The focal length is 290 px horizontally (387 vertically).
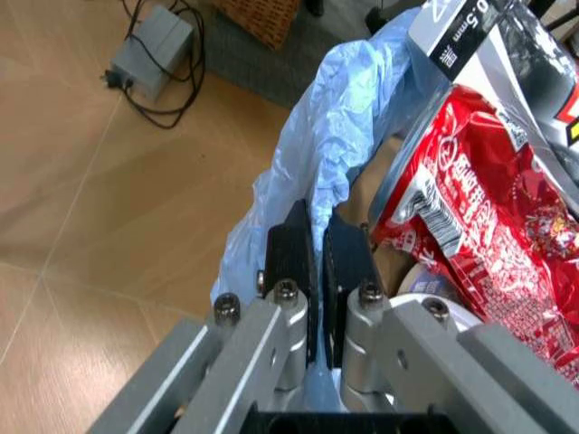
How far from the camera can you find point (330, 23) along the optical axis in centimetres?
110.7

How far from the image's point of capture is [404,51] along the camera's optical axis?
105 mm

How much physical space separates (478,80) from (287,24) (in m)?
0.884

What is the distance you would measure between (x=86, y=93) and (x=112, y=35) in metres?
0.191

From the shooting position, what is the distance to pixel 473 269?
0.102m

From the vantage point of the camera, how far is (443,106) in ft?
0.298

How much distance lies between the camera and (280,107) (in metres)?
1.015

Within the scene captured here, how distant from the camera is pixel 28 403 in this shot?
0.539 metres

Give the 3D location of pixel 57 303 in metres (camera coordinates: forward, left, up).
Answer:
(0.606, 0.479, -0.132)

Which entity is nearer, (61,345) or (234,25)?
(61,345)

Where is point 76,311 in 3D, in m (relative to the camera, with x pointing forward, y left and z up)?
(0.611, 0.442, -0.146)

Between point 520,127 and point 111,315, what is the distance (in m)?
0.724

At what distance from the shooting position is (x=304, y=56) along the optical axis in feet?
3.235

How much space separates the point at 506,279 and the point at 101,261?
74.9 centimetres

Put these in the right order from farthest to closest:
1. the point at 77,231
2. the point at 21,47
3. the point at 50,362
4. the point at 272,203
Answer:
1. the point at 21,47
2. the point at 77,231
3. the point at 50,362
4. the point at 272,203

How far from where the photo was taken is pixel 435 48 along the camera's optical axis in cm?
9.9

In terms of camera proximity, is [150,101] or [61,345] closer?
[61,345]
